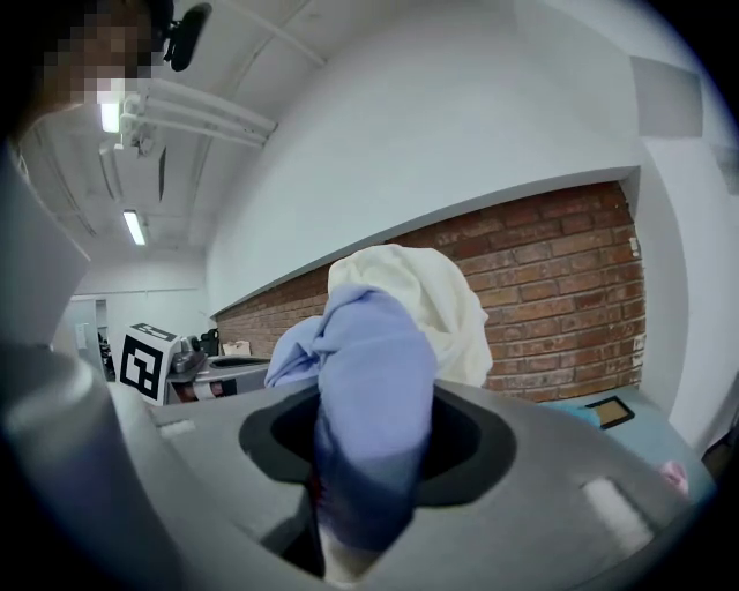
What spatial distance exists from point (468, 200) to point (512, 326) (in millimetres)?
409

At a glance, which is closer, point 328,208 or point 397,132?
point 397,132

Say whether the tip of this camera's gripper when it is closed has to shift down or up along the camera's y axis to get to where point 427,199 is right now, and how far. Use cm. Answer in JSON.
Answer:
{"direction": "up", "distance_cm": 32.4}

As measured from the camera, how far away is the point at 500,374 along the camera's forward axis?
0.48 metres

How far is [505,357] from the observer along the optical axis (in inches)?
18.83

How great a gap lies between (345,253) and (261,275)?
2.509 ft

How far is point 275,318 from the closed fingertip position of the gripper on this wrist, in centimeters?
141.7

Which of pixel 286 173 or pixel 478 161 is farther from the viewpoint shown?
pixel 286 173

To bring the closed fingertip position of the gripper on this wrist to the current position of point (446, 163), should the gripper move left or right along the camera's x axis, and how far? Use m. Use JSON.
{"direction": "right", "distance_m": 0.221}

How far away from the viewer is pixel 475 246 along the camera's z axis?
525 mm

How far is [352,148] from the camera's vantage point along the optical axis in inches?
24.09

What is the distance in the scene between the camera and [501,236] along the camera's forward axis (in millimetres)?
475

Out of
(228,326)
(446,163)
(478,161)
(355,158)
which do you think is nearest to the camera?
(478,161)

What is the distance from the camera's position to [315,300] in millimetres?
978

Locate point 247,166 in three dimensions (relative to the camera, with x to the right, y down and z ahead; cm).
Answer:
(-134.8, -132.6, 138.9)

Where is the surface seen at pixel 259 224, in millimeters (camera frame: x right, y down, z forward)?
(-854, -494, 1119)

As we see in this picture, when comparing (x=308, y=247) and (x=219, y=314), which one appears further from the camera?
(x=219, y=314)

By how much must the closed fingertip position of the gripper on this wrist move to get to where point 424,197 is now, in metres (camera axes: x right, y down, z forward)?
(0.157, -0.330, 0.368)

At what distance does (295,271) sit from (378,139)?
2.408 feet

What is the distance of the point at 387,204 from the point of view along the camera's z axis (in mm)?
543

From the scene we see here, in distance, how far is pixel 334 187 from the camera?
67.5 centimetres

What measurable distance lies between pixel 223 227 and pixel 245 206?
1.00m

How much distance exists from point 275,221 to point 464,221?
1.04 meters

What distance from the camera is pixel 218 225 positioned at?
2.10 meters

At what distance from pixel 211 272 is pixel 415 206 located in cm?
354.1

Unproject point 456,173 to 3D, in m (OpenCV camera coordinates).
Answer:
(0.235, -0.334, 0.415)

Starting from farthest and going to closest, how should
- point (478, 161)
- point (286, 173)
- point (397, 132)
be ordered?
point (286, 173) → point (397, 132) → point (478, 161)
